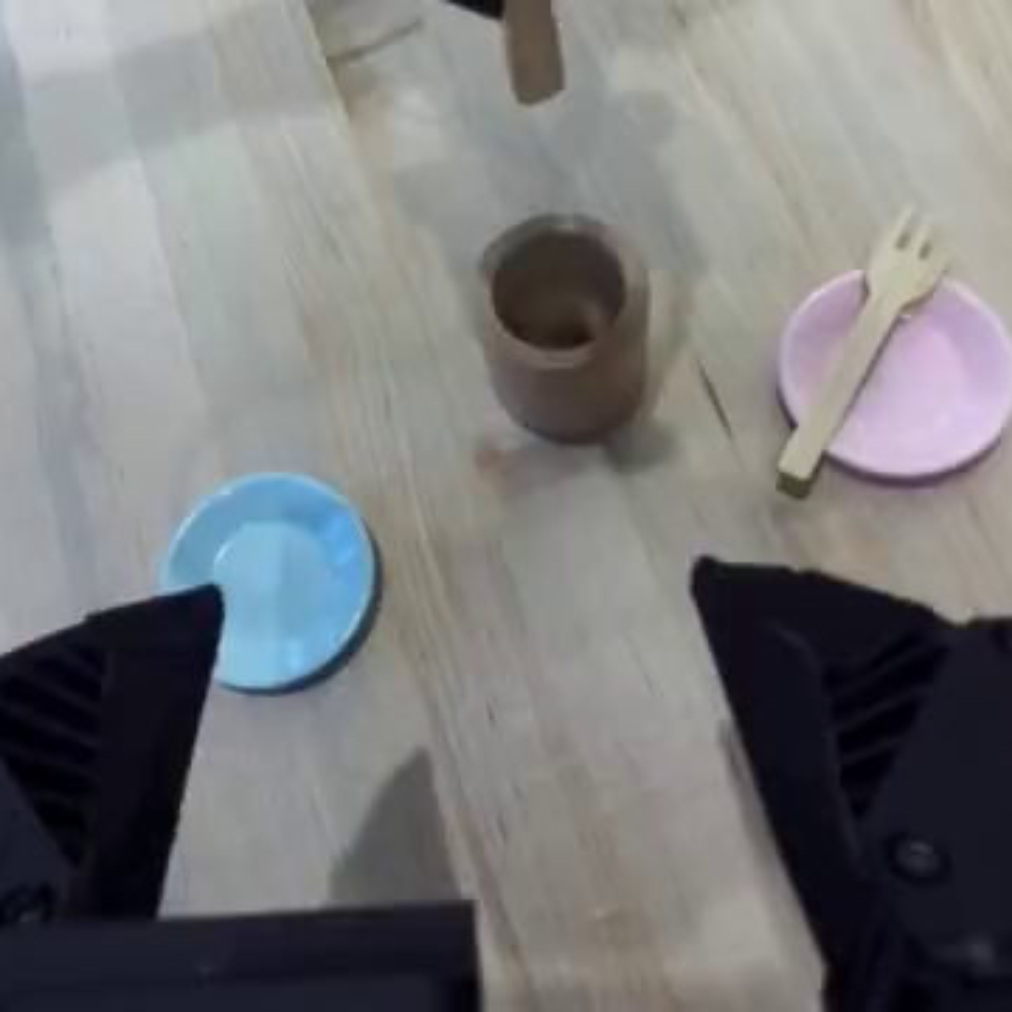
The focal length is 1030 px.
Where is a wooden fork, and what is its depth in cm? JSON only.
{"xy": [858, 361], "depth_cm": 35.3}
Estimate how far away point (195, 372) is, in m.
0.411
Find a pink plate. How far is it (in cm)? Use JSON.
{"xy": [917, 380], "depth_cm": 35.8}
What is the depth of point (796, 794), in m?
0.129
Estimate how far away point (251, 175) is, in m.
0.439
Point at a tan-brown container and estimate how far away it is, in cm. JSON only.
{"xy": [558, 327], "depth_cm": 38.2}
